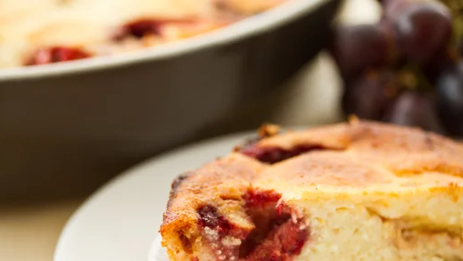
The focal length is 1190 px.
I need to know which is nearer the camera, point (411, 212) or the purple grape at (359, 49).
point (411, 212)
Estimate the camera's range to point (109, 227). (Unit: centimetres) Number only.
38
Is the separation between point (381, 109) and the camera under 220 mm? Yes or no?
no
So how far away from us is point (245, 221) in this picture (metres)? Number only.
0.34
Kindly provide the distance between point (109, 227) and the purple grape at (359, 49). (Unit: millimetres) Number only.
120
